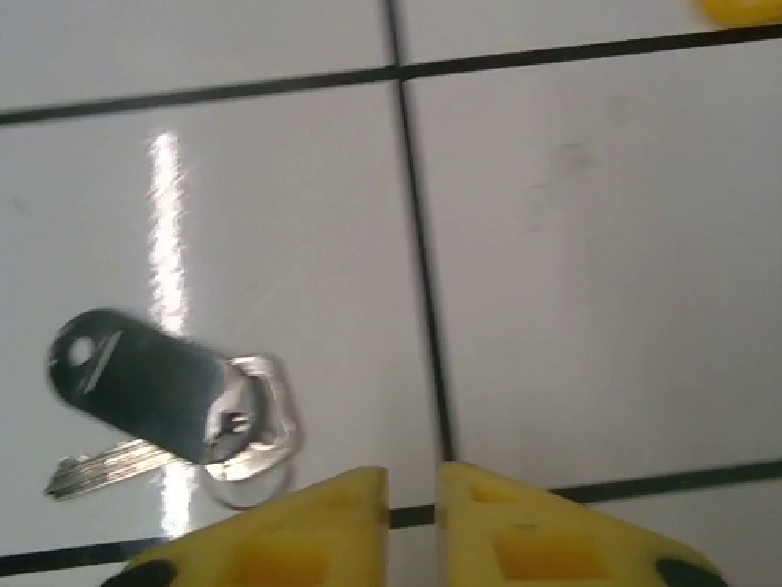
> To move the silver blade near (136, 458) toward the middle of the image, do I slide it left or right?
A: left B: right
B
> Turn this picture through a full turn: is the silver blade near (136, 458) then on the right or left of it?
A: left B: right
A
